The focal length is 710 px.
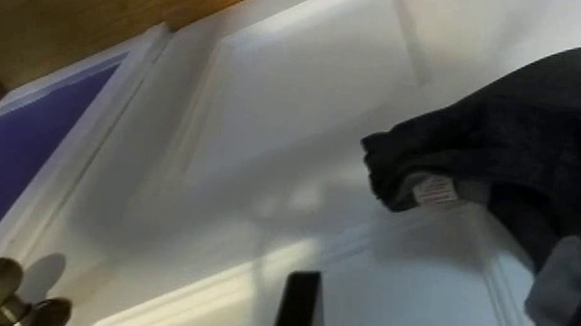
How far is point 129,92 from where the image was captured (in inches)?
43.72

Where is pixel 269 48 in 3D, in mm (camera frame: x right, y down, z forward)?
(-26, -157, 1006)

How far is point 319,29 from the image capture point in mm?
962

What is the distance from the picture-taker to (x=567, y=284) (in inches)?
11.83

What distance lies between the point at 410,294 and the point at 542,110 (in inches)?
5.13

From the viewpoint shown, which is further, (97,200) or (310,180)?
(97,200)

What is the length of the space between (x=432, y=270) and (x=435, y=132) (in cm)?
8.3

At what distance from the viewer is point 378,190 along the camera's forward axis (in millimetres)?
442

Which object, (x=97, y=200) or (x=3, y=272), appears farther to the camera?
(x=97, y=200)

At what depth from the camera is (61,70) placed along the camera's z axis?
1.439 metres

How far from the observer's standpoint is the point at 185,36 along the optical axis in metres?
1.322

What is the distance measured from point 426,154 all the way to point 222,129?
0.405 meters

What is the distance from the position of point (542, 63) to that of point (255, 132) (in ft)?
1.269

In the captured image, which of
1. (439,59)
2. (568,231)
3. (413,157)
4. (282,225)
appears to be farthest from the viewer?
(439,59)

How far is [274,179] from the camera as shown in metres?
0.605

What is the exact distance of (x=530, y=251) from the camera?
1.145 ft

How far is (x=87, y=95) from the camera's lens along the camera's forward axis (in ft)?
4.010

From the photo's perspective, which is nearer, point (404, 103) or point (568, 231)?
point (568, 231)

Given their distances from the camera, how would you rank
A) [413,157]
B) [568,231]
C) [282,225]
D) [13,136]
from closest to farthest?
[568,231]
[413,157]
[282,225]
[13,136]

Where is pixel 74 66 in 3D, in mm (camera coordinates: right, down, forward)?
(-406, -182, 1438)

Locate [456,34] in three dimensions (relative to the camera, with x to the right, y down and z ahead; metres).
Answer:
(0.167, -0.129, 0.705)

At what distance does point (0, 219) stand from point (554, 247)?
66.3cm

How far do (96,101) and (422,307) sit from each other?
79.3cm
